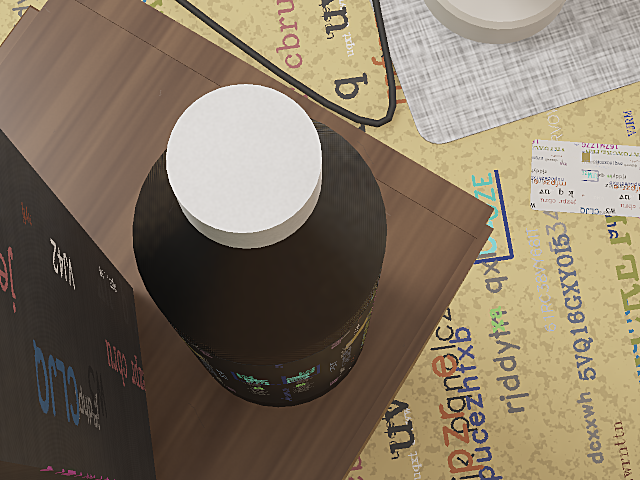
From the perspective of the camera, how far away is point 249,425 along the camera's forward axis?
0.40 meters

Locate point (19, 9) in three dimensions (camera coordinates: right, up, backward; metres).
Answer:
(-0.229, 0.175, -0.886)

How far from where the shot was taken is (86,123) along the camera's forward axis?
1.384ft

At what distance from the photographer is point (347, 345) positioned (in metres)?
0.32

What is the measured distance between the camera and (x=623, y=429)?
0.81 m

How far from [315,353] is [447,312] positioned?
548 millimetres

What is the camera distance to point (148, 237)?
0.27 metres

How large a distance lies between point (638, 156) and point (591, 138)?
0.04 metres

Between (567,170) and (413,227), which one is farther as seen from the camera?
(567,170)

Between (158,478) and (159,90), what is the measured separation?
139 mm

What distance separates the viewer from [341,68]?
2.866 feet

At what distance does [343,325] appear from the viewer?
0.28 meters

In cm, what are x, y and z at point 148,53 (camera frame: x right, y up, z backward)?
(-6.3, 6.9, -42.8)

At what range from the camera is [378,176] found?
1.365 feet

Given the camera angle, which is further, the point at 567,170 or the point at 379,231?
the point at 567,170

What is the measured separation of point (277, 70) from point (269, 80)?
0.45 metres

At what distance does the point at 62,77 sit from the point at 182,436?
0.14 meters

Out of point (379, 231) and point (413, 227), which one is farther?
point (413, 227)

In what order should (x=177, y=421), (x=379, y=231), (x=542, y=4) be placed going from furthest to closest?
(x=542, y=4)
(x=177, y=421)
(x=379, y=231)

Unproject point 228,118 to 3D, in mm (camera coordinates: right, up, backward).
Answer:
(-18, 24, -226)

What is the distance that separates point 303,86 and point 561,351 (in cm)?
26.8

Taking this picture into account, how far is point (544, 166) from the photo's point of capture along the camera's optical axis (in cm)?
85.4

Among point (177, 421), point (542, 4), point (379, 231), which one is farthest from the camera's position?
point (542, 4)
